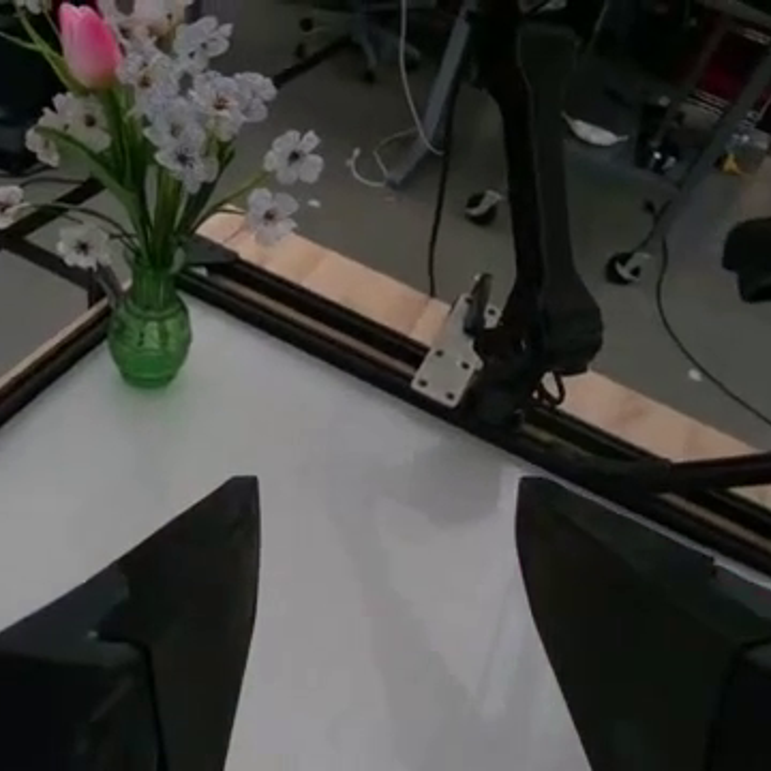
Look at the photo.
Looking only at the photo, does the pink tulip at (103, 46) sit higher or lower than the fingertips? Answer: higher
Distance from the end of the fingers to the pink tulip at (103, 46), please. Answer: 0.388 metres
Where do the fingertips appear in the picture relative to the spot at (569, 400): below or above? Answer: below
